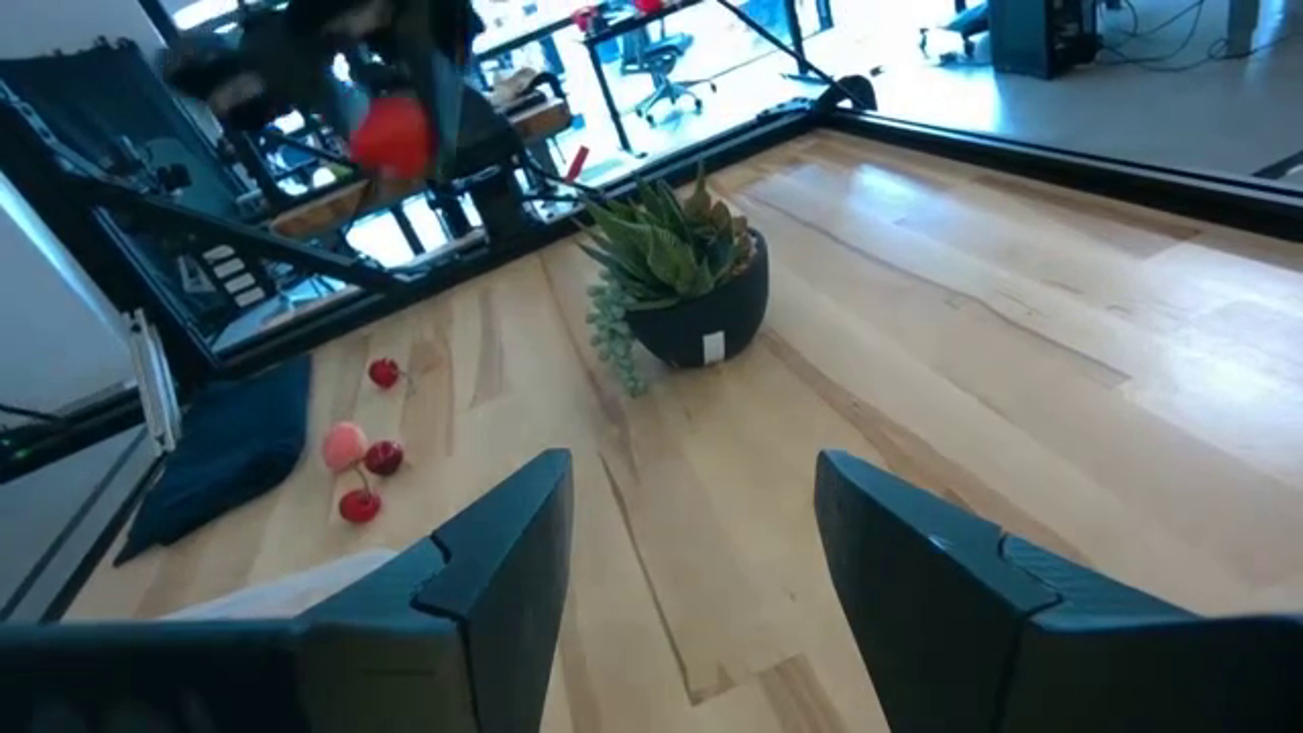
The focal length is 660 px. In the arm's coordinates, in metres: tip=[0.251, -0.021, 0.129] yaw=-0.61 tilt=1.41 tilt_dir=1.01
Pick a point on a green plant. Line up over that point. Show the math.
Green plant: pixel (676, 257)
Going straight down, the gripper lands: below the picture
Gap right in the picture ≈ -0.015 m
Gap up in the picture ≈ 0.253 m
Picture right, in the arm's axes = (cos(yaw), sin(yaw)) = (cos(-0.61), sin(-0.61)) = (0.820, -0.573)
Picture up, in the arm's axes = (-sin(yaw), cos(yaw)) = (0.573, 0.820)
Move = gap right × picture right + gap up × picture up = -0.015 × (0.820, -0.573) + 0.253 × (0.573, 0.820) = (0.133, 0.216) m
New position = tip + move = (0.251, -0.021) + (0.133, 0.216) = (0.384, 0.195) m
Length of the move = √(0.133² + 0.216²) = 0.254 m
Lined up to begin with (within 0.02 m)? 0.254 ≥ 0.02, so no
